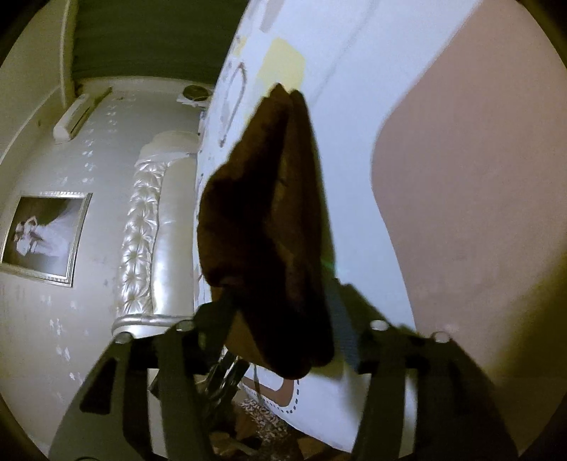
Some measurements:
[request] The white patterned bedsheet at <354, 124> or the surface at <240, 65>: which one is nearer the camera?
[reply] white patterned bedsheet at <354, 124>
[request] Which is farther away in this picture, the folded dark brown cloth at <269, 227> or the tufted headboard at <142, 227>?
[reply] tufted headboard
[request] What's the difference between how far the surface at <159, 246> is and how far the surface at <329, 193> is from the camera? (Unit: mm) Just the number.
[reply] 1013
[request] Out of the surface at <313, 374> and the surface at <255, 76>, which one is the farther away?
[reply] surface at <255, 76>
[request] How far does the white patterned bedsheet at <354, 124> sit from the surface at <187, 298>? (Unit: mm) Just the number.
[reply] 1174
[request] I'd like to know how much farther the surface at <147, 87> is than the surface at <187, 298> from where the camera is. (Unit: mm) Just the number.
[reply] 994
